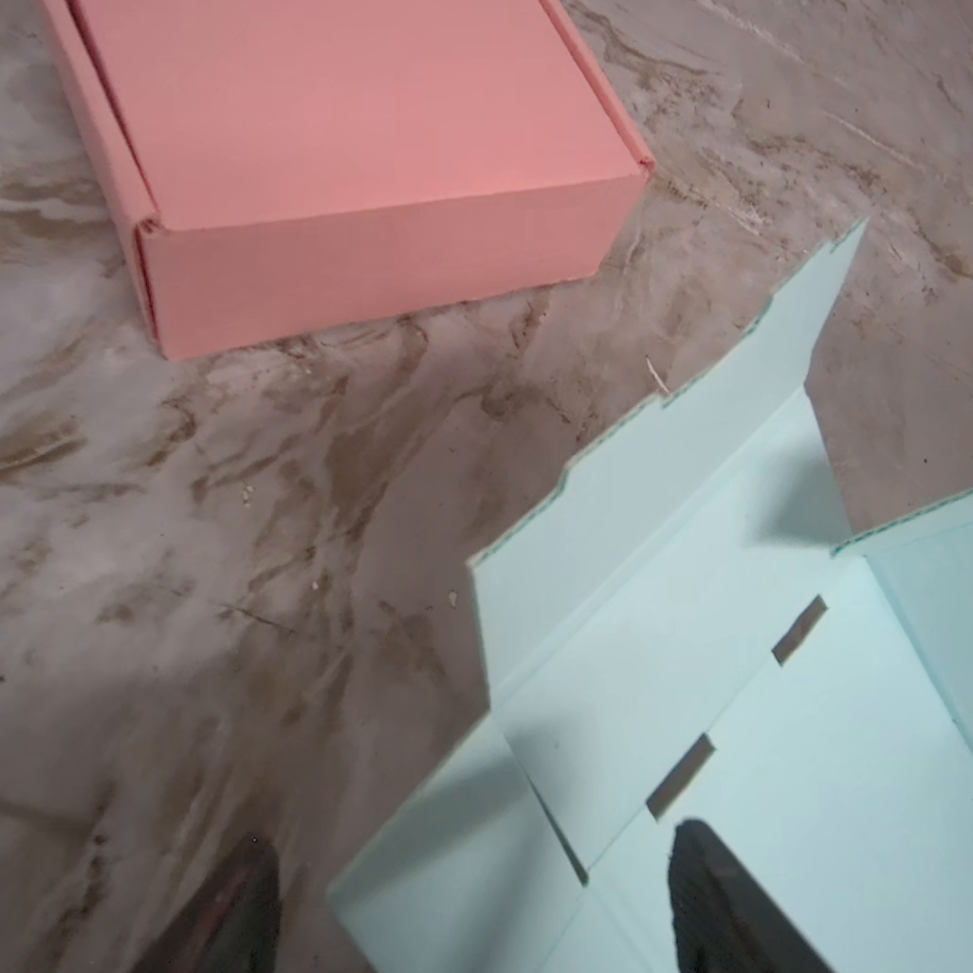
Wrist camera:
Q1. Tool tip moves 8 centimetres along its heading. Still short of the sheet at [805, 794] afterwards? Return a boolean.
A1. false

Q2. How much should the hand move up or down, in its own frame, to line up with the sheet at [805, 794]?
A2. 3.5 centimetres down

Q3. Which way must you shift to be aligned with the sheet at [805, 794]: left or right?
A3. right

